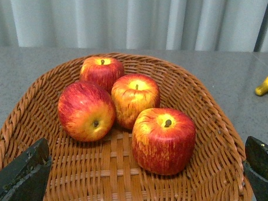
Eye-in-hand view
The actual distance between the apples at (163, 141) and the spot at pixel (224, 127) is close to 0.07 m.
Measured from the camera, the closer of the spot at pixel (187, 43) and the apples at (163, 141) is the apples at (163, 141).
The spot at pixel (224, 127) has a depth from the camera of 0.25 m.
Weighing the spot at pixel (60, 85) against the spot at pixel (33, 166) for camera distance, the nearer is the spot at pixel (33, 166).
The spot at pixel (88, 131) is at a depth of 0.28 m.
